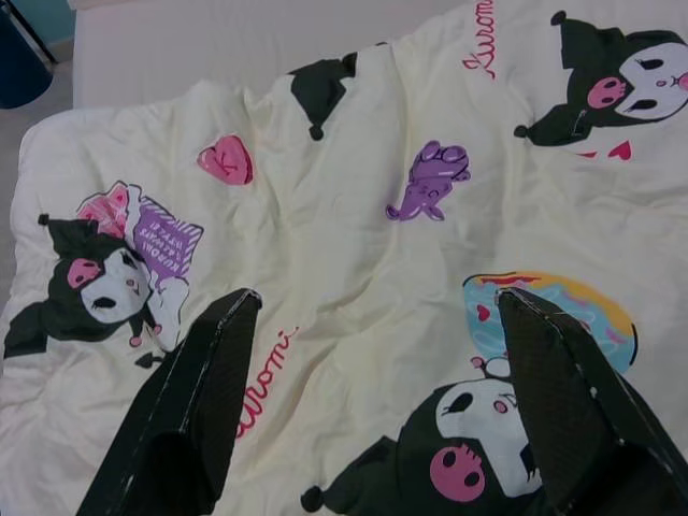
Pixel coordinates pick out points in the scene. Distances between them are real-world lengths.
line length the point at (x=256, y=99) to the point at (x=662, y=290): 49.6 centimeters
line length the point at (x=483, y=460) to the point at (x=363, y=95): 43.1 centimeters
line length the point at (x=291, y=124) to the point at (x=310, y=232): 15.6 centimeters
measured depth of the point at (x=253, y=306): 11.0 centimeters
